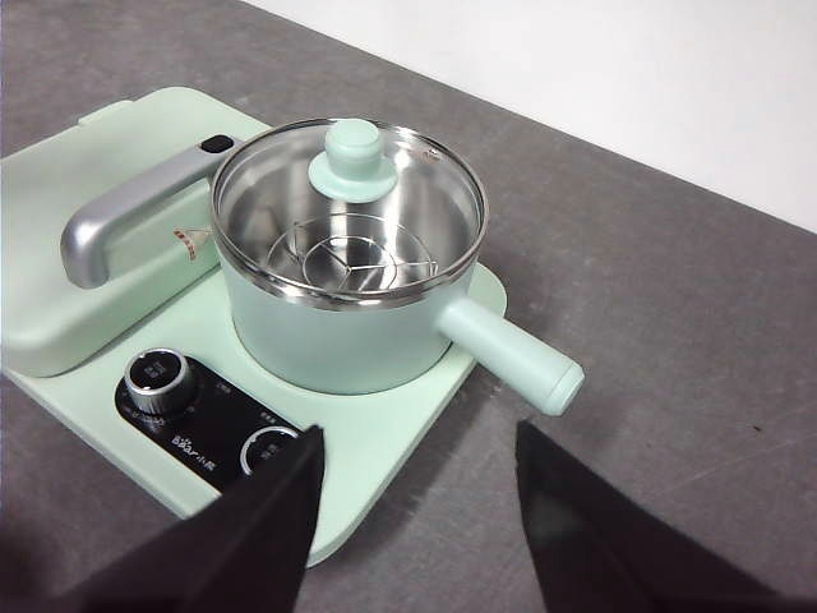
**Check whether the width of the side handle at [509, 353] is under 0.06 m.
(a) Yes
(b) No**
a

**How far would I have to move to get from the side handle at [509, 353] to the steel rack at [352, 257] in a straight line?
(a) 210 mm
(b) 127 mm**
b

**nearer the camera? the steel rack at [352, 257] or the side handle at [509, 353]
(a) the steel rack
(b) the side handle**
b

